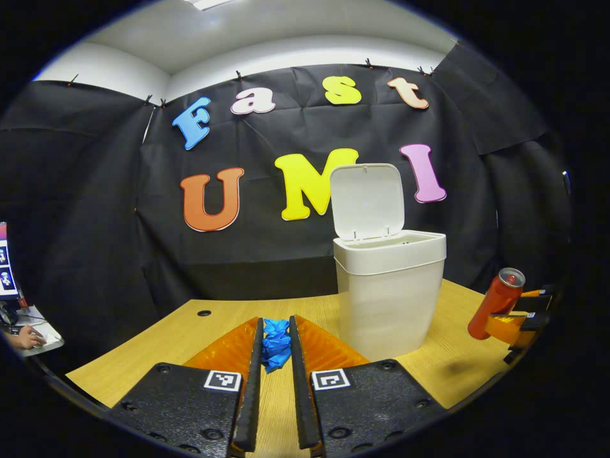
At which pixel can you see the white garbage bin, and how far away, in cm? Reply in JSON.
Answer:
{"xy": [389, 299], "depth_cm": 24.8}

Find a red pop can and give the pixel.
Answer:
(495,304)

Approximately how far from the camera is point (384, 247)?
0.244 meters

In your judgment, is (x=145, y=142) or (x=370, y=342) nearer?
(x=370, y=342)

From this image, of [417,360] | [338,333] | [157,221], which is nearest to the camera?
[417,360]

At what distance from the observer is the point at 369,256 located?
24.7 cm

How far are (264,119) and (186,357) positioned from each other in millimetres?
973

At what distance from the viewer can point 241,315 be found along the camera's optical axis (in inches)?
19.79

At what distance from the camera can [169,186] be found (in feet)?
2.348

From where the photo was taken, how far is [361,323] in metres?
0.254

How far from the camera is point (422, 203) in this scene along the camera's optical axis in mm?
719

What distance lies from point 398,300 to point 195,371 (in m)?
0.264

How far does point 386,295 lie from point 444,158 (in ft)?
2.725

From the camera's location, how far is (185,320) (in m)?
0.444

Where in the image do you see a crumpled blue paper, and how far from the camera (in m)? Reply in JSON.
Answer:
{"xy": [276, 344], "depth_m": 0.109}

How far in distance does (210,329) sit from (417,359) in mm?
472

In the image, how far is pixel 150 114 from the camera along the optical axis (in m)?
0.703

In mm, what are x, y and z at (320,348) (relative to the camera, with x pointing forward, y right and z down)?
(93, 11, 74)

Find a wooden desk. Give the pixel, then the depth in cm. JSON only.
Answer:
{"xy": [179, 344], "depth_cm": 32.1}

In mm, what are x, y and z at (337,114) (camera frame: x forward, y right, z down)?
(745, 156, -561)
